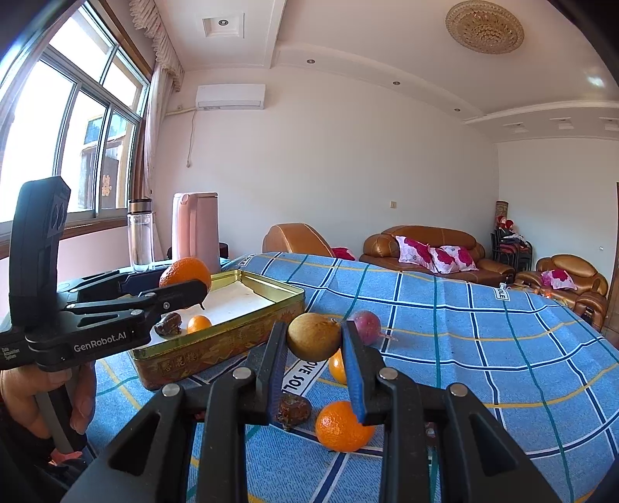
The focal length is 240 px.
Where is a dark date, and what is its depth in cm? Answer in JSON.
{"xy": [169, 323], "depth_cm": 27.7}
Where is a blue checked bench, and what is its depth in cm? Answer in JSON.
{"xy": [484, 329], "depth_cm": 31.6}
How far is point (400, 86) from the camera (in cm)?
235.7
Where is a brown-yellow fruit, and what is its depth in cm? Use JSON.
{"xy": [314, 336], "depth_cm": 10.6}
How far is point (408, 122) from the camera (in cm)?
267.3
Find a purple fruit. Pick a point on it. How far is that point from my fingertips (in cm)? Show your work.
Where the fingertips would meet: pixel (314, 331), depth ≈ 12.9 cm
Purple fruit: pixel (366, 327), depth ≈ 30.1 cm
Forward = object depth - fingertip depth = 30.1 - 12.9 = 17.2 cm
Right of the fingertips ≈ 7.1 cm
Down from the fingertips ≈ 4.4 cm
Total distance = √(forward² + right² + down²) = √(17.2² + 7.1² + 4.4²) = 19.1 cm
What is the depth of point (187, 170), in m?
2.235
